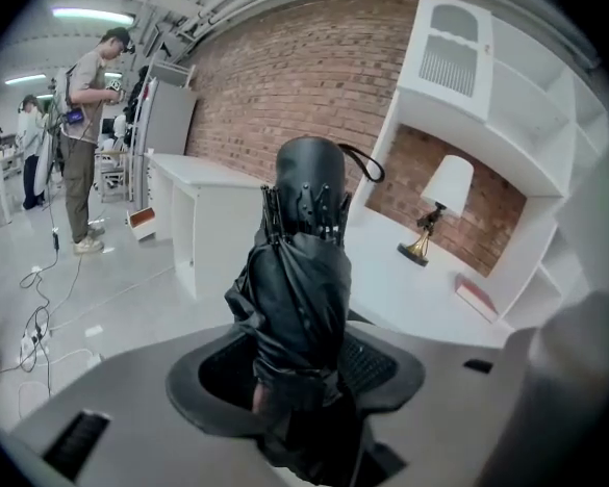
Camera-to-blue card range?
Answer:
I can't see the blue card here.
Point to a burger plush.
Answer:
I don't see the burger plush anywhere in the frame.
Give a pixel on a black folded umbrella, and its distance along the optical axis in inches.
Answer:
(303, 279), 3.5 inches
